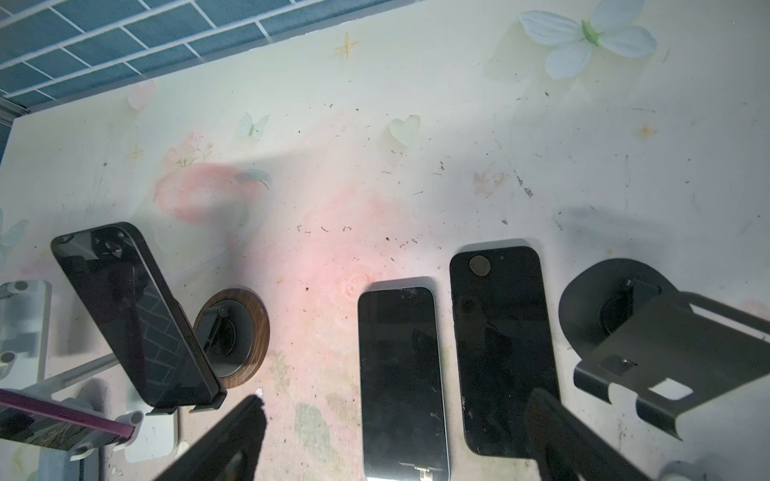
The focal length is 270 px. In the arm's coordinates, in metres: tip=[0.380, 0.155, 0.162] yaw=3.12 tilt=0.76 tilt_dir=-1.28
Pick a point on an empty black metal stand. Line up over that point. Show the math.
Empty black metal stand: at (675, 362)
Going straight down, the gripper lands at: (436, 358)
Error right in the image ≈ 0.137 m
Error up in the image ≈ 0.007 m
Image right, in the arm's axes = (cos(yaw), sin(yaw)) = (cos(3.12), sin(3.12)) = (-1.000, 0.022)
Image up, in the arm's axes = (-sin(yaw), cos(yaw)) = (-0.022, -1.000)
Move = error right · image right + error up · image up = 0.137 · (-1.000, 0.022) + 0.007 · (-0.022, -1.000) = (-0.137, -0.004) m
Goal = tip + move = (0.380, 0.155) + (-0.137, -0.004) = (0.243, 0.151) m
Length of the move = √((-0.137)² + (-0.004)²) = 0.137 m
Lined up before moving (within 0.02 m)? 0.137 ≥ 0.02, so no
